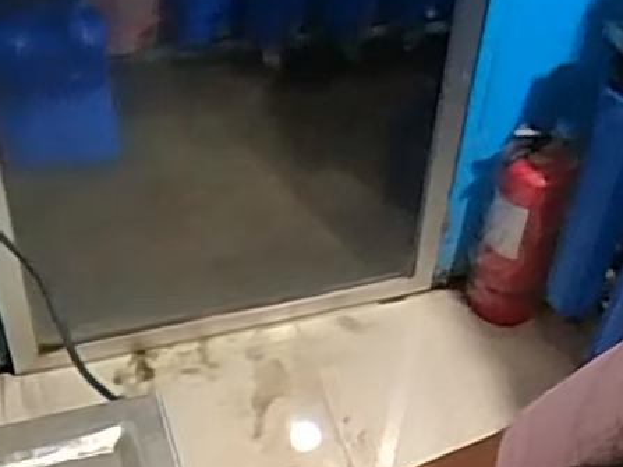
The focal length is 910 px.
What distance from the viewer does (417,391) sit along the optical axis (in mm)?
1979

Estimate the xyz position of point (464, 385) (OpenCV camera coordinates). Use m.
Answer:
(0.347, 0.344, 2.049)

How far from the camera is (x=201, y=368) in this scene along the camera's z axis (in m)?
1.822

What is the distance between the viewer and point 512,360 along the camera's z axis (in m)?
1.937

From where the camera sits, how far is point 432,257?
6.561 feet

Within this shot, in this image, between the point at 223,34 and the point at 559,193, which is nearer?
the point at 559,193

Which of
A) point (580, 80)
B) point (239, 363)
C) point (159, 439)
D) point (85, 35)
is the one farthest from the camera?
point (85, 35)

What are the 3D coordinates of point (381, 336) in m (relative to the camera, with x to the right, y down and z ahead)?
(0.149, 0.220, 1.937)

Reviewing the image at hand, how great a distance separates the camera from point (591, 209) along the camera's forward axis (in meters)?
1.738

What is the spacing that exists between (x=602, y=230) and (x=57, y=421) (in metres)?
1.350

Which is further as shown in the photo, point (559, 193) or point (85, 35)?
point (85, 35)

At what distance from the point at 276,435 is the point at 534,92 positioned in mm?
830

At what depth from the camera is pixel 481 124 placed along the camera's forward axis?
178.6 centimetres

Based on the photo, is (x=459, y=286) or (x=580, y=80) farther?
(x=459, y=286)

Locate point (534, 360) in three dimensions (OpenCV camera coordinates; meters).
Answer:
(0.474, 0.270, 1.922)

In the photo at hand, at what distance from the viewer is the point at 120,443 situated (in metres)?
0.636

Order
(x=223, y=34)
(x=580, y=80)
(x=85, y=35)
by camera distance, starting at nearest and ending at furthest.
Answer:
(x=580, y=80) → (x=85, y=35) → (x=223, y=34)

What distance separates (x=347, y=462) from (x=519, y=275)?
53.8 centimetres

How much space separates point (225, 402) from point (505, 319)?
2.055ft

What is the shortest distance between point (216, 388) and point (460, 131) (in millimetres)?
700

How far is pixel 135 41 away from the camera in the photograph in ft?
7.955

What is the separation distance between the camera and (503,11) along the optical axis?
1609 mm

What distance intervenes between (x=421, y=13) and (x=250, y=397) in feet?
4.725
